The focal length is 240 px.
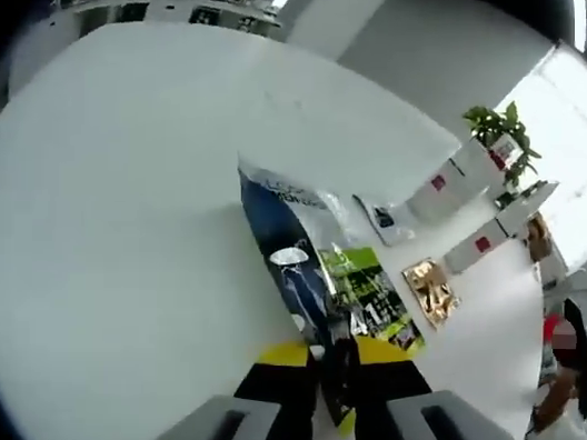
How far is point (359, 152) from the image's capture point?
1.070 feet

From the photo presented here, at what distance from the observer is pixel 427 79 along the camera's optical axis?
1.93 meters

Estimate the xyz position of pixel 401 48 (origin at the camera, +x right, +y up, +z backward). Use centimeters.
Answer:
(121.3, 214.1, -208.8)

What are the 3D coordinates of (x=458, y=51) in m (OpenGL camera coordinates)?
(1.622, 1.838, -1.534)

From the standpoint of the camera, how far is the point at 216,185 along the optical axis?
0.577 feet

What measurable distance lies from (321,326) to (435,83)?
2742mm

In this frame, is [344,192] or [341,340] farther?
[344,192]

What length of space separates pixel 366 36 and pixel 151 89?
347.9 cm

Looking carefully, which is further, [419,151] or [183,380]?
[419,151]

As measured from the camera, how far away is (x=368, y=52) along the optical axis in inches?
97.87

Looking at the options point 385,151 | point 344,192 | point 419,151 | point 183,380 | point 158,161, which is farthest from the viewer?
point 419,151

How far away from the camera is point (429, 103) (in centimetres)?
197.7

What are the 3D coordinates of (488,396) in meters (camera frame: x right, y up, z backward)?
(0.213, -0.201, -0.138)

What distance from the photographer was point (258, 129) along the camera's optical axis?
248 mm

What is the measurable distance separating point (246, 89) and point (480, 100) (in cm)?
238.5

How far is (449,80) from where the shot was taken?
1719mm

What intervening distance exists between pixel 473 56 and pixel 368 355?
279.9cm

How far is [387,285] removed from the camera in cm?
17.9

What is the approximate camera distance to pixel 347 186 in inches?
9.94

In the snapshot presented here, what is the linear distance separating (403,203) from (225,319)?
26.1 centimetres

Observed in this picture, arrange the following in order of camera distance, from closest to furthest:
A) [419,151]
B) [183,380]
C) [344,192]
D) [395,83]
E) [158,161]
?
[183,380], [158,161], [344,192], [419,151], [395,83]

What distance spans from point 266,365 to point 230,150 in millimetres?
181

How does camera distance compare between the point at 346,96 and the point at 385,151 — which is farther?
the point at 346,96
